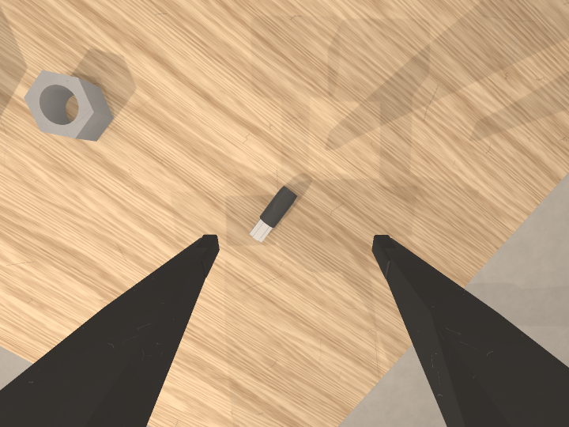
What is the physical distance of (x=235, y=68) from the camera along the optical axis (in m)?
0.181

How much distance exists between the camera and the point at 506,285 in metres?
1.000

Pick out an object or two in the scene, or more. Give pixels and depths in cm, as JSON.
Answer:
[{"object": "plug", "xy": [273, 213], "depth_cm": 18.7}, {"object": "nut", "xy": [55, 100], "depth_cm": 17.3}]

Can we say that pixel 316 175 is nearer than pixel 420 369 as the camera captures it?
Yes

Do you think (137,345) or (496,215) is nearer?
(137,345)

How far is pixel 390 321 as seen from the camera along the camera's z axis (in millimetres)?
222

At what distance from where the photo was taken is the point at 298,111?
0.187m

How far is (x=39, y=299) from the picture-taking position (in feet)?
0.688

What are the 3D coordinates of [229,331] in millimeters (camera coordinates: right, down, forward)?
(-48, 104, 220)

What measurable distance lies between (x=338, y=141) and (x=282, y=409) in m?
0.248

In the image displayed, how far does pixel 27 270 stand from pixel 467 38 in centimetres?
38.5

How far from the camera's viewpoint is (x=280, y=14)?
175mm

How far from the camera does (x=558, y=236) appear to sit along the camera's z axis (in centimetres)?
96.8

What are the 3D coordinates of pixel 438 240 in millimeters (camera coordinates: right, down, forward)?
(129, 23, 209)

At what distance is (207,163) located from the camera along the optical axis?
19.3 centimetres

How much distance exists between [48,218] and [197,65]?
0.167m

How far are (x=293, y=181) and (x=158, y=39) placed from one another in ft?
0.454
